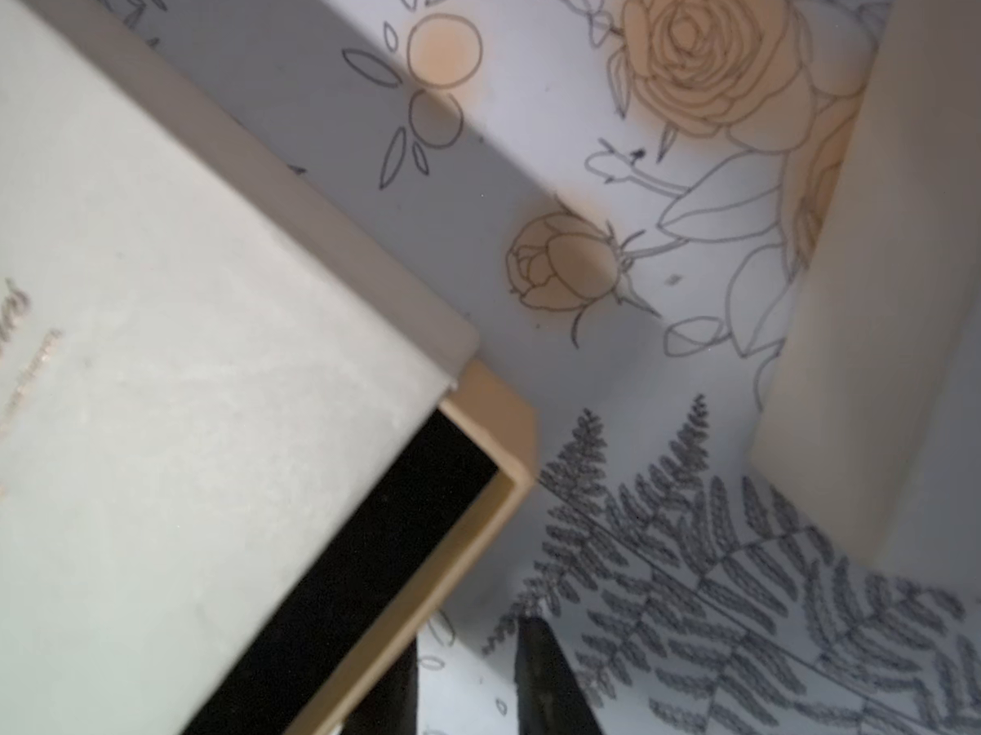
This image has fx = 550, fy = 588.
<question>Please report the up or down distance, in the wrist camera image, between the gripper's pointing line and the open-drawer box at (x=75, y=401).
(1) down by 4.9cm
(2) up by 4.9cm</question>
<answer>2</answer>
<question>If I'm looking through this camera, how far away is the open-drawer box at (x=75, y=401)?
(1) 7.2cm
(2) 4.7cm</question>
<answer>1</answer>
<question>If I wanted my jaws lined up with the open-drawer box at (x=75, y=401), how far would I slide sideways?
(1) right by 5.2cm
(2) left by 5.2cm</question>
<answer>2</answer>
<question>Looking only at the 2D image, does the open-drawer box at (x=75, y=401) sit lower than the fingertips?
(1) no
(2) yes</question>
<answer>1</answer>
